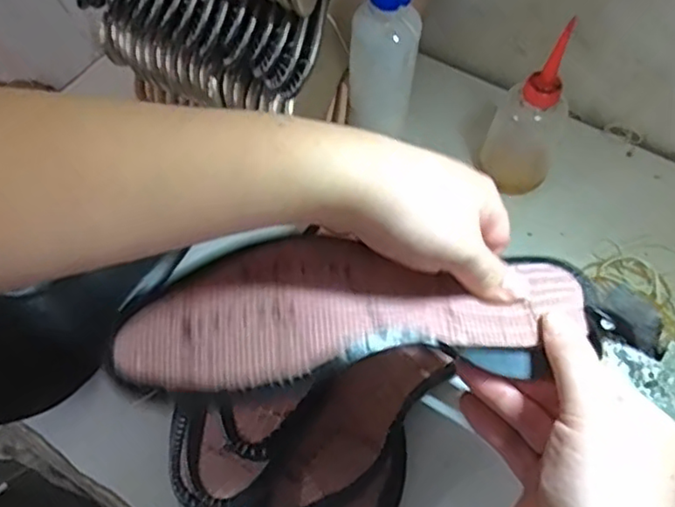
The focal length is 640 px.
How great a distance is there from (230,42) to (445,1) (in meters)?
0.266

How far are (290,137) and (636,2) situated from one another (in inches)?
16.31

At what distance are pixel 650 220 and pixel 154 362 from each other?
470mm

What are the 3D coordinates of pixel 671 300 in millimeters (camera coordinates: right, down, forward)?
(279, 39, 532)

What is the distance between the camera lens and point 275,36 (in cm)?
43.4

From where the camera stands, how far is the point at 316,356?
0.286 m

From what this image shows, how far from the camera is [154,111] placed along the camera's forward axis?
245 mm

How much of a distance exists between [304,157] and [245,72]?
229mm

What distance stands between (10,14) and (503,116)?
96.5 cm

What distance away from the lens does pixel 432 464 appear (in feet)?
1.530

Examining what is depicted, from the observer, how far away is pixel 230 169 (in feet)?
0.790

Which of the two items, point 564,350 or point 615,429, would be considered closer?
point 615,429

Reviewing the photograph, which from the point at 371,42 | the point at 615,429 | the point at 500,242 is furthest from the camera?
the point at 371,42

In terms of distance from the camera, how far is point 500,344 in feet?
1.033

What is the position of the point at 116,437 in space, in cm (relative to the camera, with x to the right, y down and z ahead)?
(-16.7, 13.9, 48.1)

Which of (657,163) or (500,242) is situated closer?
(500,242)

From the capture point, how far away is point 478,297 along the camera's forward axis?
1.052ft

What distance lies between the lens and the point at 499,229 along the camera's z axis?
0.330 m

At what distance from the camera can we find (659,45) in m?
0.543

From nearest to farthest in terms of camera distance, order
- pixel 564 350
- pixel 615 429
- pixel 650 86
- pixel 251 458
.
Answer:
pixel 615 429 → pixel 564 350 → pixel 251 458 → pixel 650 86

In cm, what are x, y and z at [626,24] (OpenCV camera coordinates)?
(24.8, -19.7, 54.7)

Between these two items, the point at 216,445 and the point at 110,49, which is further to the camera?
the point at 110,49

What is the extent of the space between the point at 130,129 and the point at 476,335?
187mm
